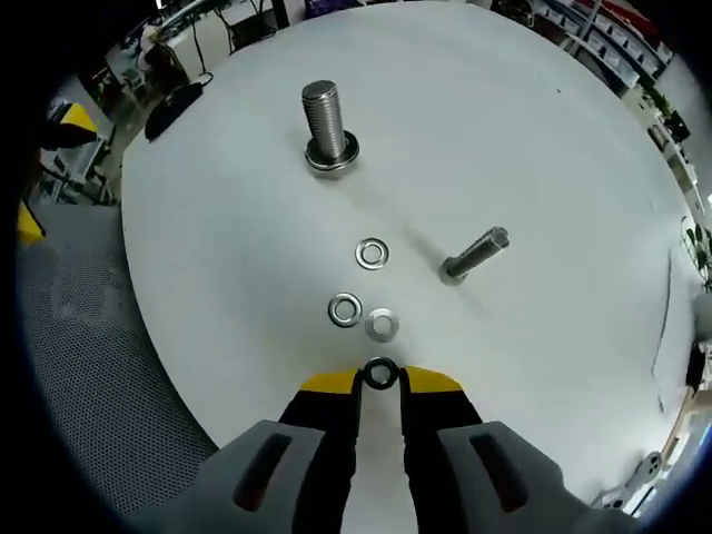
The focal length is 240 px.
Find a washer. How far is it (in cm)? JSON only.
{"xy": [342, 322], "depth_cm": 13.0}
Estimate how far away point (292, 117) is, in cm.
17.2
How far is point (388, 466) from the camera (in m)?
0.106
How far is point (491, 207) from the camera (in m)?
0.146
